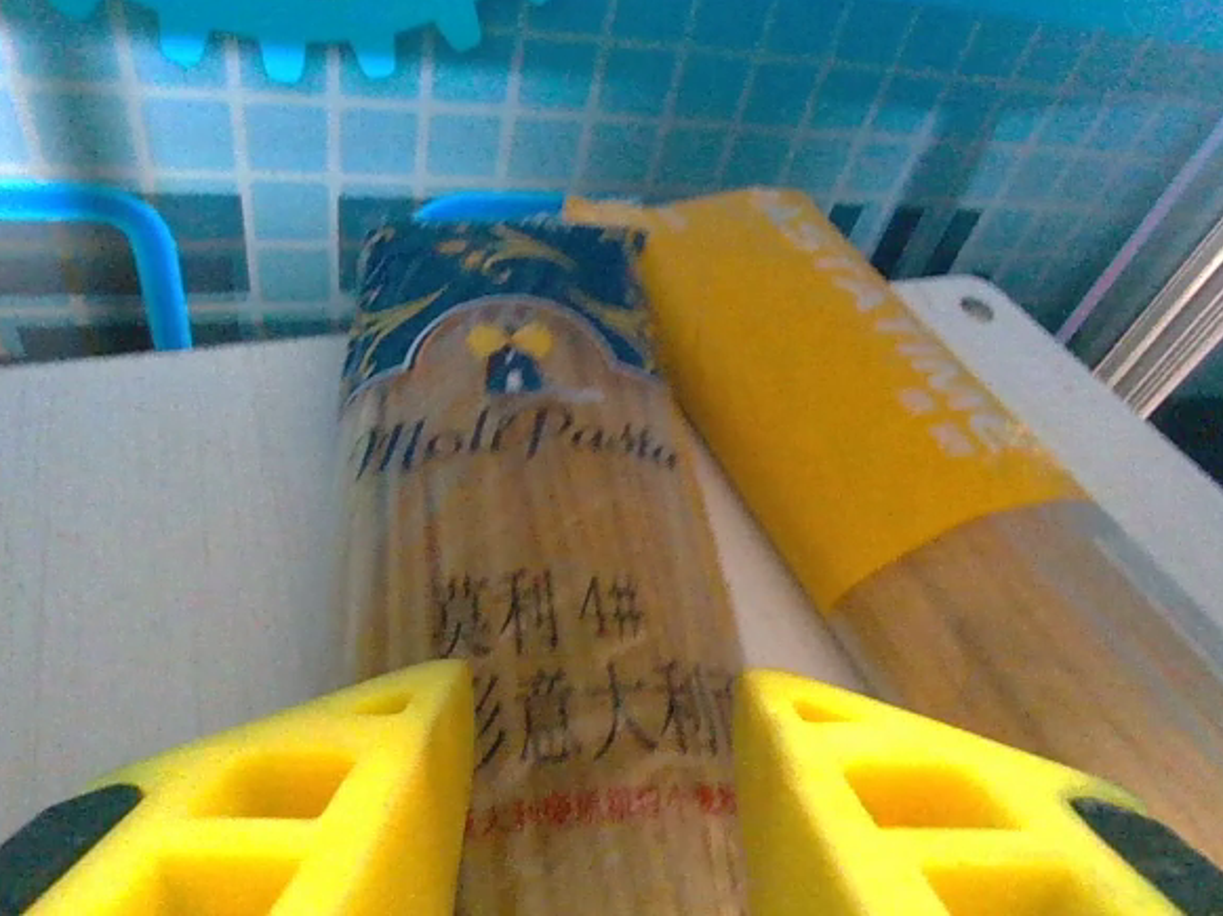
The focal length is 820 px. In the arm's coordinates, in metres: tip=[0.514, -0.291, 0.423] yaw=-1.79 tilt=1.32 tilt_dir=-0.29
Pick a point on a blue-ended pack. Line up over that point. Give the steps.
Blue-ended pack: pixel (529, 538)
Where the gripper would land: (518, 883)
Error right in the picture: about -0.007 m
Error up in the picture: about 0.045 m
Picture right, in the arm's axes = (cos(yaw), sin(yaw)) = (cos(-1.79), sin(-1.79)) = (-0.217, -0.976)
Picture up, in the arm's axes = (-sin(yaw), cos(yaw)) = (0.976, -0.217)
Move = error right * picture right + error up * picture up = -0.007 * (-0.217, -0.976) + 0.045 * (0.976, -0.217) = (0.045, -0.003) m
Goal = tip + move = (0.514, -0.291) + (0.045, -0.003) = (0.559, -0.294) m
Distance to move = sqrt(0.045^2 + (-0.003)^2) = 0.045 m
Lined up before the move (within 0.02 m)? 0.045 >= 0.02, so no
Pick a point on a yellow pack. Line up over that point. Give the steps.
Yellow pack: pixel (845, 411)
Where the gripper would land: (518, 883)
Error right in the picture: about 0.065 m
Error up in the picture: about 0.096 m
Picture right, in the arm's axes = (cos(yaw), sin(yaw)) = (cos(-1.79), sin(-1.79)) = (-0.217, -0.976)
Picture up, in the arm's axes = (-sin(yaw), cos(yaw)) = (0.976, -0.217)
Move = error right * picture right + error up * picture up = 0.065 * (-0.217, -0.976) + 0.096 * (0.976, -0.217) = (0.080, -0.084) m
Goal = tip + move = (0.514, -0.291) + (0.080, -0.084) = (0.594, -0.375) m
Distance to move = sqrt(0.080^2 + (-0.084)^2) = 0.116 m
Lined up before the move (within 0.02 m)? 0.116 >= 0.02, so no
